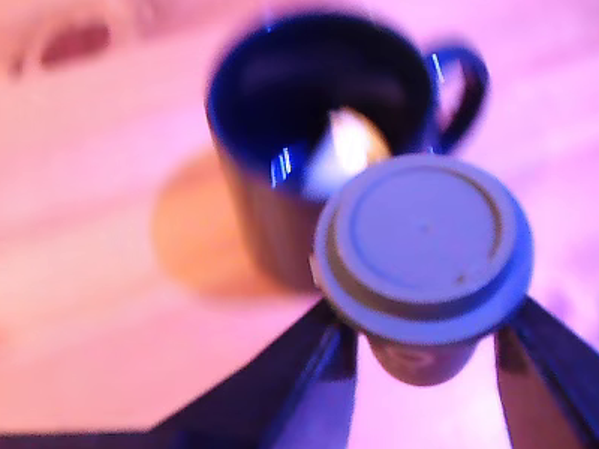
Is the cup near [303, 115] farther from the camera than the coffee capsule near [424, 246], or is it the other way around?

The cup, I'd say.

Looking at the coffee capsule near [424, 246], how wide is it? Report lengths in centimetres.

About 3.6 cm across.

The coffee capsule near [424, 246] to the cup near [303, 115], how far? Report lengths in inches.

The distance is about 8.1 in.

